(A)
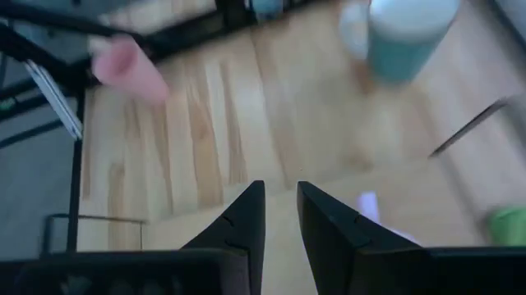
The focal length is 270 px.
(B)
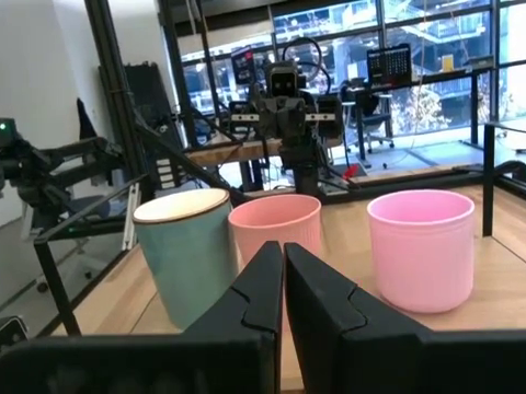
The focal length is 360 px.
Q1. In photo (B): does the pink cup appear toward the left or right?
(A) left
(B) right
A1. (B)

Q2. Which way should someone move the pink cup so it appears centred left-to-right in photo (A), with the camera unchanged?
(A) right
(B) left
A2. (A)

